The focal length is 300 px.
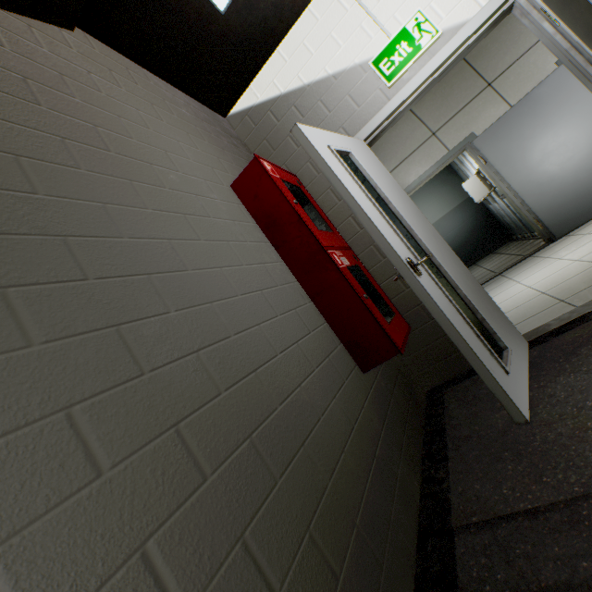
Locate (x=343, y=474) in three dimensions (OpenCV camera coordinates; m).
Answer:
(0.19, 0.72, 1.20)

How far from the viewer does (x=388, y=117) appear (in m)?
2.46

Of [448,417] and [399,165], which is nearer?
[448,417]

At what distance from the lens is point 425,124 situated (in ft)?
16.9

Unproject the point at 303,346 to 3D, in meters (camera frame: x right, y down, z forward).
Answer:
(0.04, 0.27, 1.56)

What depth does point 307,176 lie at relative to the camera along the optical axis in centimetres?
283

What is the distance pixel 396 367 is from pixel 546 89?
15.9ft

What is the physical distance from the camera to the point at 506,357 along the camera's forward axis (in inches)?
69.9

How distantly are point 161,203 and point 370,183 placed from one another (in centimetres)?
139

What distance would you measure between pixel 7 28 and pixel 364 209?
6.09ft

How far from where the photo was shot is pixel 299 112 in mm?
2773

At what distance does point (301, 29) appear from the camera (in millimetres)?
2656

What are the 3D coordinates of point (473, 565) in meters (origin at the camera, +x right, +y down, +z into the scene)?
(0.63, 0.96, 1.05)

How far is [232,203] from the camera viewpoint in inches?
78.0

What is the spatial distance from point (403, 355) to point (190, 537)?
235cm

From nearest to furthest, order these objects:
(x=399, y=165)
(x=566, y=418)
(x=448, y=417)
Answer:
(x=566, y=418) < (x=448, y=417) < (x=399, y=165)

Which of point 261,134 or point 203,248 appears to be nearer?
point 203,248

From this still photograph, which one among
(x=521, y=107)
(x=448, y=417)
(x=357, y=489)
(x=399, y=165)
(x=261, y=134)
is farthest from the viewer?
(x=399, y=165)

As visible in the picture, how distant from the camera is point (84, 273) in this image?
89 cm

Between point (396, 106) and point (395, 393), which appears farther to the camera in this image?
point (396, 106)

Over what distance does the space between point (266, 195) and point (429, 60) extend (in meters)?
1.70

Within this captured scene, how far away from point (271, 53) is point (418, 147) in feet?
11.4

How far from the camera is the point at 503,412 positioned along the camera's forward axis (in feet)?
5.61
